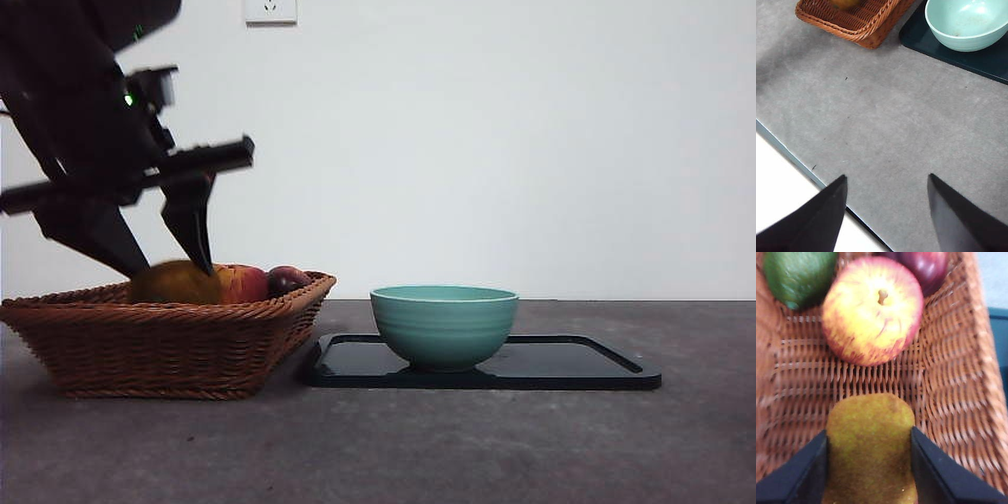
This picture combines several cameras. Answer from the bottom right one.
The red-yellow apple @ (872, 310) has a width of 6.4 centimeters.
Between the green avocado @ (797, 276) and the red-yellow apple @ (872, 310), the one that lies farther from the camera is the green avocado.
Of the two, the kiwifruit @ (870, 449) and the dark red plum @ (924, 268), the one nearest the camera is the kiwifruit.
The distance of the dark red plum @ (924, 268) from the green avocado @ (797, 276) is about 9.6 centimeters.
